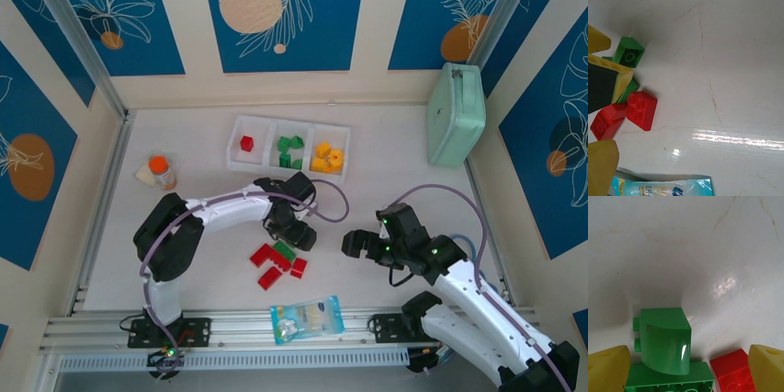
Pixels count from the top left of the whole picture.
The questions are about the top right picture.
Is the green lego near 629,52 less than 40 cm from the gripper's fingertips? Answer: yes
